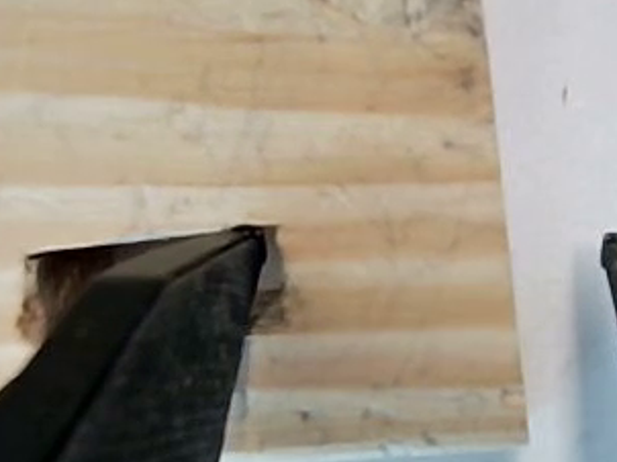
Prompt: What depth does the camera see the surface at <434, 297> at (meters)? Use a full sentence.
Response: The surface at <434, 297> appears at a camera distance of 0.097 m.

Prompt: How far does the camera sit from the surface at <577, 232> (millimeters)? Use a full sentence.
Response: The distance from the camera to the surface at <577, 232> is 112 mm.

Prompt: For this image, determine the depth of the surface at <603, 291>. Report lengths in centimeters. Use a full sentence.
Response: The surface at <603, 291> has a depth from the camera of 11.0 cm.

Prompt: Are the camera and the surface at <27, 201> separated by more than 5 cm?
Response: Yes.

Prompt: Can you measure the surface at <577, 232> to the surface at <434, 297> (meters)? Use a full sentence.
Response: Going straight from the surface at <577, 232> to the surface at <434, 297> covers 0.036 m.

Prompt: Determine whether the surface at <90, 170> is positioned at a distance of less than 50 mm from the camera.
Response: No.

